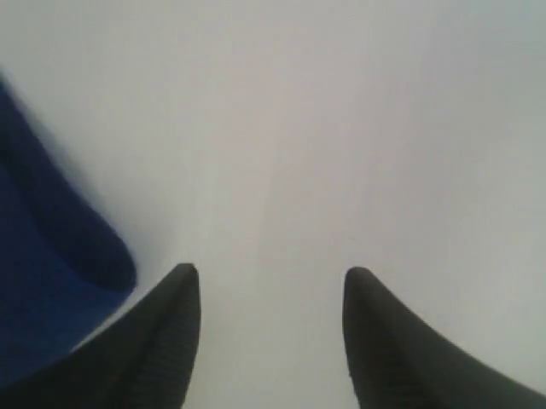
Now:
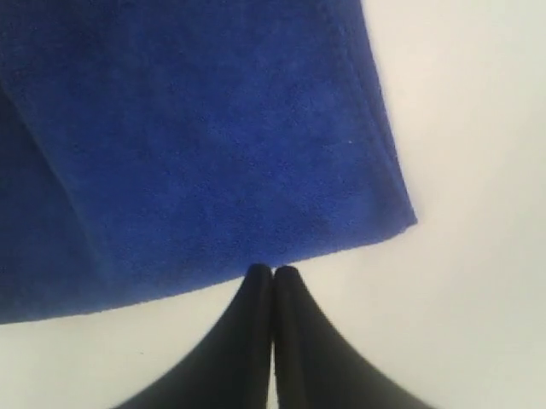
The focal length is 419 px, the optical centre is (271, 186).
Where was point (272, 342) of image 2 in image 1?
on the gripper
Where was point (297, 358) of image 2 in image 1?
on the gripper
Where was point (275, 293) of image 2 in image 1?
on the gripper
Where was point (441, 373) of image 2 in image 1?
out of view
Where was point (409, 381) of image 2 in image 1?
out of view
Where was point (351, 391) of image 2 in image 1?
on the gripper
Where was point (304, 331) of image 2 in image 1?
on the gripper
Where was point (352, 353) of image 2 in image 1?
on the gripper
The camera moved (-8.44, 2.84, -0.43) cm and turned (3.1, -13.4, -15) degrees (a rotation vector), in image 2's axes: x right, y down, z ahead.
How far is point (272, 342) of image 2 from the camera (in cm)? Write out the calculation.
Same point in image 1: it moves with the camera, so can't triangulate
Depth by eye: about 9.6 cm
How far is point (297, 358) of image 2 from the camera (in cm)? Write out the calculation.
Same point in image 1: it moves with the camera, so can't triangulate
Depth by eye: about 7.3 cm
